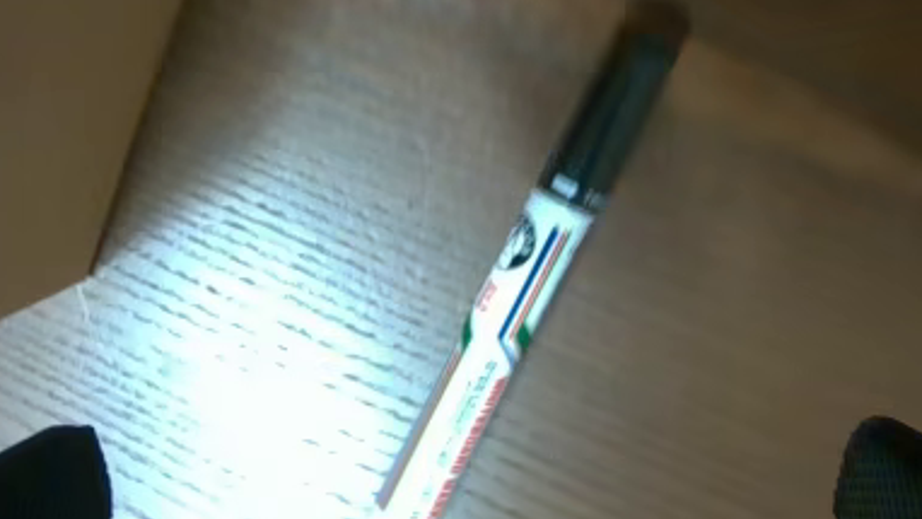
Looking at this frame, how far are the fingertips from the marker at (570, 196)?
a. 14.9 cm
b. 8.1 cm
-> b.
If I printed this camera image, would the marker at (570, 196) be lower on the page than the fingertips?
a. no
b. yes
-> a.
